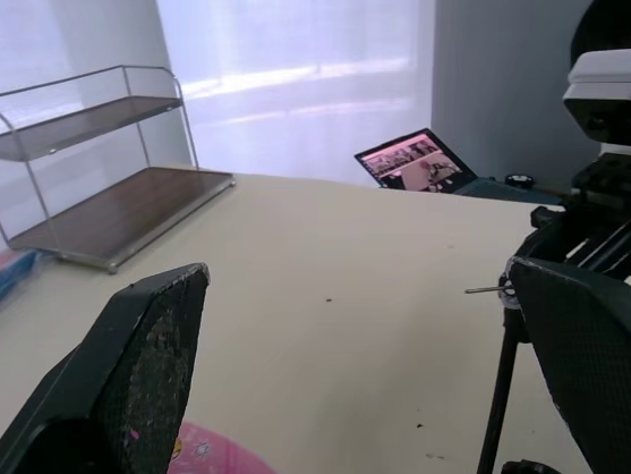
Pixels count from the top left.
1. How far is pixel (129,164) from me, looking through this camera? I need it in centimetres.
85.4 centimetres
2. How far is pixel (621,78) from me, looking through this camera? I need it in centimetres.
20.0 centimetres
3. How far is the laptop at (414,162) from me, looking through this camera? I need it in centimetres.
107.9 centimetres
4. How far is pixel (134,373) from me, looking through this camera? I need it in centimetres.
6.4 centimetres
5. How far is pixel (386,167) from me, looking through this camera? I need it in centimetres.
107.5 centimetres
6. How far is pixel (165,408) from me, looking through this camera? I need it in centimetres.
7.5 centimetres
